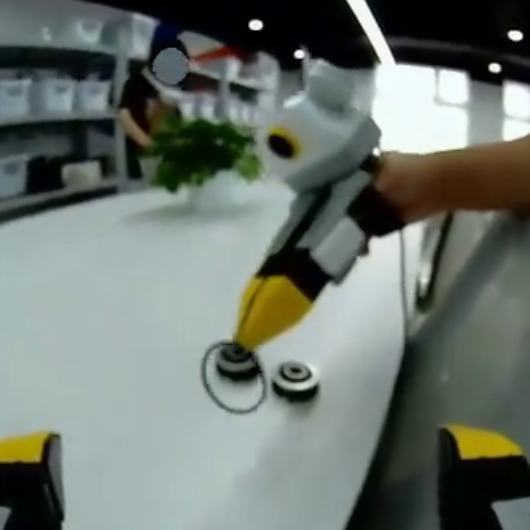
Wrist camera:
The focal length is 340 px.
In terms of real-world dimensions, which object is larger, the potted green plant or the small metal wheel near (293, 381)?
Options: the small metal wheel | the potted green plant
the potted green plant
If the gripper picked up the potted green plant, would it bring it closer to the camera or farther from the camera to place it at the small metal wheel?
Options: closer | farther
closer
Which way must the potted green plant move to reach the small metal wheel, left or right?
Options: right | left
right
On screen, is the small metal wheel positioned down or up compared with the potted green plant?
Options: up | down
down
